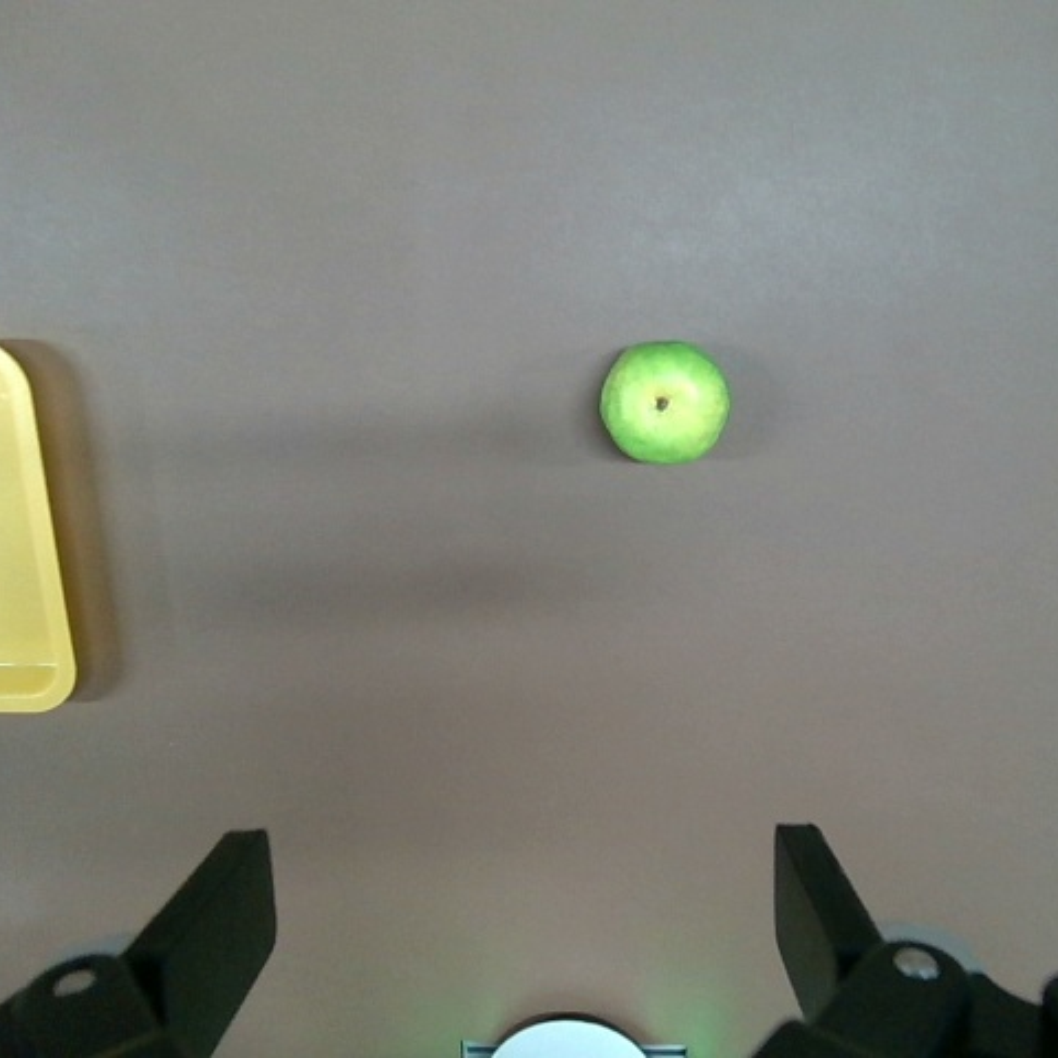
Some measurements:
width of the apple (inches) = 3
